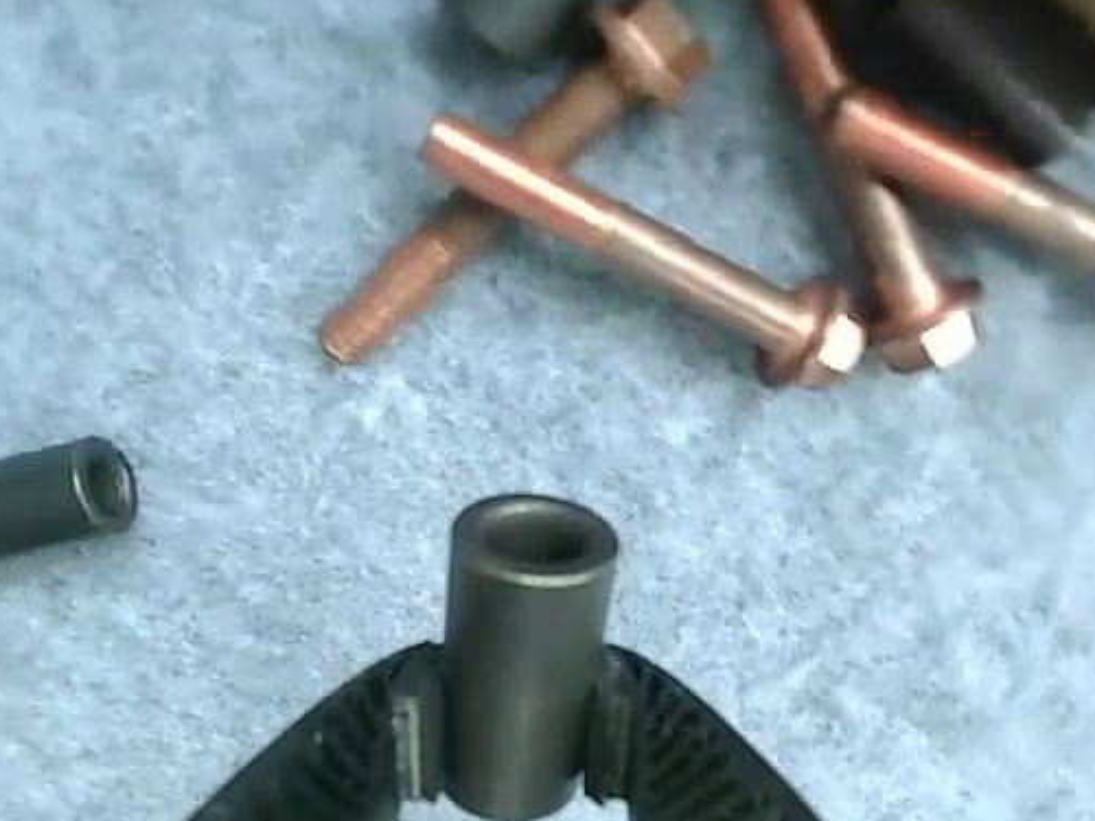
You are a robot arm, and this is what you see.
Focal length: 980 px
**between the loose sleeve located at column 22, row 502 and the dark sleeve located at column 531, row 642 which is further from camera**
the loose sleeve

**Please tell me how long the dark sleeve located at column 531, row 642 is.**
3.8 cm

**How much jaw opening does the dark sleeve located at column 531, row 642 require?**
1.8 cm

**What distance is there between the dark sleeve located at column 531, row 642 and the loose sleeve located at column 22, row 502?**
10.6 cm

